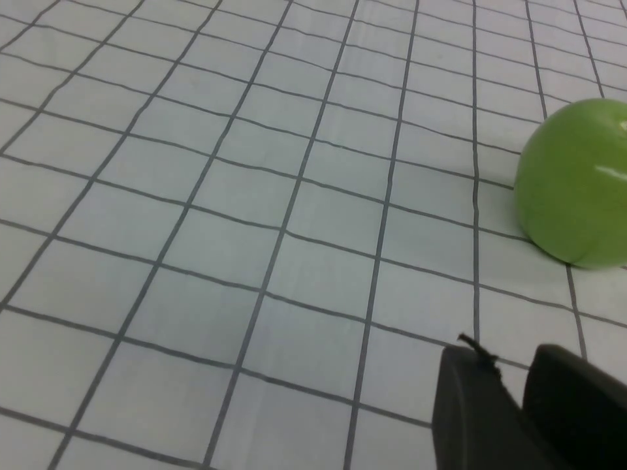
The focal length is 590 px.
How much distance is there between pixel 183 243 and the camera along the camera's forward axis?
0.855 feet

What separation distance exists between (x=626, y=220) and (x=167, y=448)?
0.218 meters

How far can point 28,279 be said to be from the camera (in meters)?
0.231

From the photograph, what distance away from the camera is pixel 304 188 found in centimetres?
30.4

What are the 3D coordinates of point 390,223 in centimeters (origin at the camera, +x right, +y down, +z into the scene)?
(3.9, -0.6, 29.9)

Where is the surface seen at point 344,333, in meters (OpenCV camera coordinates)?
(0.013, 0.041, 0.246)

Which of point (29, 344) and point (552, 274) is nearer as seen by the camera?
point (29, 344)

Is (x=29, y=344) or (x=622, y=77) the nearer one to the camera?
(x=29, y=344)

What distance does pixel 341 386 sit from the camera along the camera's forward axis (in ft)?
0.748

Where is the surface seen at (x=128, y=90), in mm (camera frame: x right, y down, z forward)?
(-105, -82, 330)

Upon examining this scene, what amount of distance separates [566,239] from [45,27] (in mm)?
320

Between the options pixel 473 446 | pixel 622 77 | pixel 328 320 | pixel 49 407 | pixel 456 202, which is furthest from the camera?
pixel 622 77

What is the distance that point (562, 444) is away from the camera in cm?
10.0

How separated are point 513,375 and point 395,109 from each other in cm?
18.6

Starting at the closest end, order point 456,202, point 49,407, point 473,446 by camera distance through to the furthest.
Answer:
point 473,446 < point 49,407 < point 456,202

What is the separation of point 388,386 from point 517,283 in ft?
0.312

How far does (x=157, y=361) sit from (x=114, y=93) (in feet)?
0.571

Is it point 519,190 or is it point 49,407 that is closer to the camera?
point 49,407

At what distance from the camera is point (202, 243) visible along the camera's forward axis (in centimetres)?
26.3

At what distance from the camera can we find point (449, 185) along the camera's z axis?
33.1 cm

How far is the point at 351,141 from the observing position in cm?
34.0

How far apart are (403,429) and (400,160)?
16.3 centimetres

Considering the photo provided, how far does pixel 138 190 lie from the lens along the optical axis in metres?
0.277
